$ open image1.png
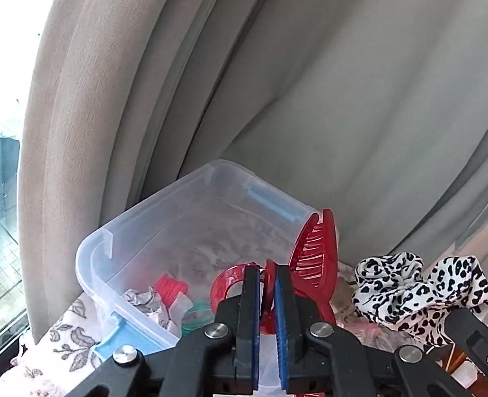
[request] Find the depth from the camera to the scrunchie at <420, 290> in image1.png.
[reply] 13 cm
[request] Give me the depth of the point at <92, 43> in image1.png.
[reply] 18 cm
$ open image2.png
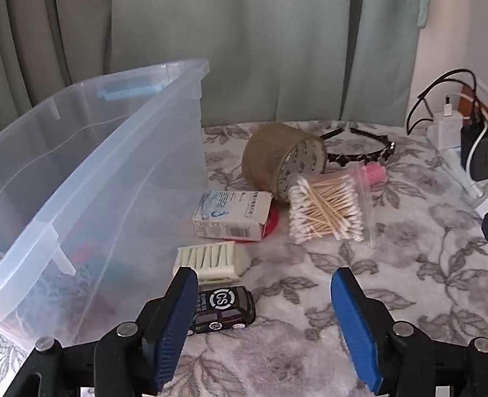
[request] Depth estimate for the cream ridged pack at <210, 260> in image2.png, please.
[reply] 22 cm
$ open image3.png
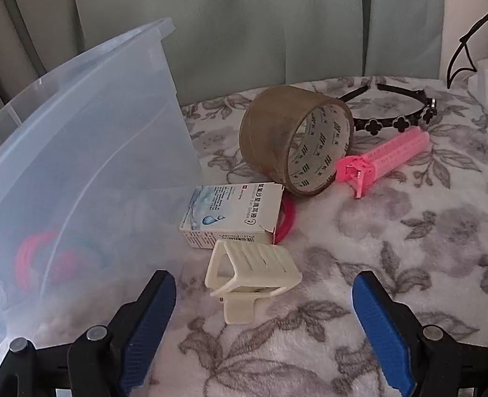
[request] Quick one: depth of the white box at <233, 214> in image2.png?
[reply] 28 cm
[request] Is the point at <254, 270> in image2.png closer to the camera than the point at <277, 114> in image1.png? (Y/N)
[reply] Y
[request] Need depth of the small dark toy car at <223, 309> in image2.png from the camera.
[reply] 21 cm
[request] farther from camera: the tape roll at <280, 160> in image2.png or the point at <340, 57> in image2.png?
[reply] the point at <340, 57> in image2.png
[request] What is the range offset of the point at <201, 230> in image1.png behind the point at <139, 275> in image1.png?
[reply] 22 cm
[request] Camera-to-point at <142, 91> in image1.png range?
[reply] 28 cm
